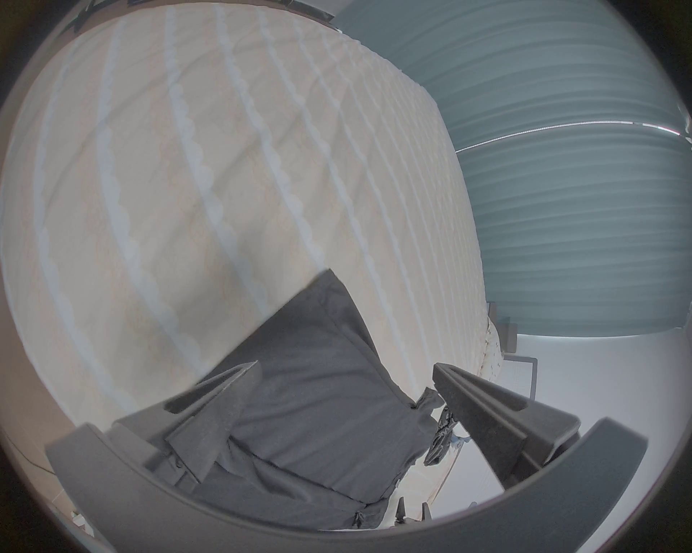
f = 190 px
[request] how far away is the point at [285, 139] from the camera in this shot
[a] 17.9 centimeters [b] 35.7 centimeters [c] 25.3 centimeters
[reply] [a]
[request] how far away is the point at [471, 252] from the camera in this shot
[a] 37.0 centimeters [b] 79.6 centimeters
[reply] [b]
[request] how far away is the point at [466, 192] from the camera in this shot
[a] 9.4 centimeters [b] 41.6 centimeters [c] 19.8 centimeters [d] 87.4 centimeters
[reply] [d]
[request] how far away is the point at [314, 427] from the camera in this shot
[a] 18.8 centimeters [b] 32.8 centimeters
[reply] [a]
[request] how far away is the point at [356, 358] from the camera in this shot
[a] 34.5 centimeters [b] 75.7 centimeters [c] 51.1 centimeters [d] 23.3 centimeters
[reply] [d]
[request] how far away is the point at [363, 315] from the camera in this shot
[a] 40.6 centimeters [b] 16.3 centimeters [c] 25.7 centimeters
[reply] [c]
